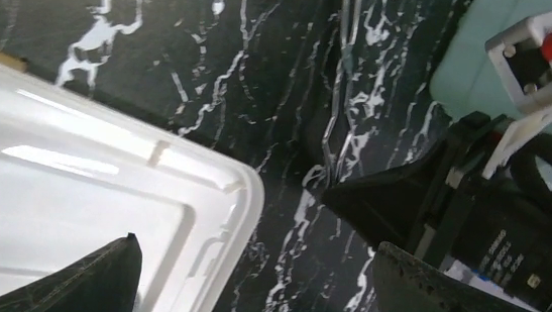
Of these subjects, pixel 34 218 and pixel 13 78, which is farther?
pixel 34 218

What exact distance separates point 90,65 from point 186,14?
5.3cm

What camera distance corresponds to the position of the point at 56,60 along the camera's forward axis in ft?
0.594

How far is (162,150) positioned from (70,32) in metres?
0.068

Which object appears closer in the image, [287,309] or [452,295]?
[452,295]

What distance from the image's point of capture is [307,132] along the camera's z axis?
30.7cm

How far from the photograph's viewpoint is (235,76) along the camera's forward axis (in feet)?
0.812

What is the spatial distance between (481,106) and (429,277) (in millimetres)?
279

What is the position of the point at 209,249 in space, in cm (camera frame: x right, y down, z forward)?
(-4.2, 5.9, 27.0)

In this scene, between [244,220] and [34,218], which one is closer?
[34,218]

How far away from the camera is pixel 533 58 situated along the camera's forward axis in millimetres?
197

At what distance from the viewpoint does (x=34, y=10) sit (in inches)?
6.69

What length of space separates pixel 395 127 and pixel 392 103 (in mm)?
26

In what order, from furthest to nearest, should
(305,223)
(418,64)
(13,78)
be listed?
1. (418,64)
2. (305,223)
3. (13,78)

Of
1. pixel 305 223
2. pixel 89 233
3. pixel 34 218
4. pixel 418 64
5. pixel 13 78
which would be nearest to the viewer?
pixel 13 78

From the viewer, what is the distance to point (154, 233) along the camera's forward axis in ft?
0.792

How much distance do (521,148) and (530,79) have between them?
4.6 centimetres

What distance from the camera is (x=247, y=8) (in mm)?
238

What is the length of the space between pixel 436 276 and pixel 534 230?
139 mm

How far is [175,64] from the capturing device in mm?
220

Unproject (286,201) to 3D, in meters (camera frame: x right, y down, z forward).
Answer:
(0.007, 0.034, 0.319)

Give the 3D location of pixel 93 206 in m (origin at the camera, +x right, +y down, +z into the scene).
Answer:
(-0.090, 0.025, 0.210)

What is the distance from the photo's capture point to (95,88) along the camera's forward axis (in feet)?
0.646
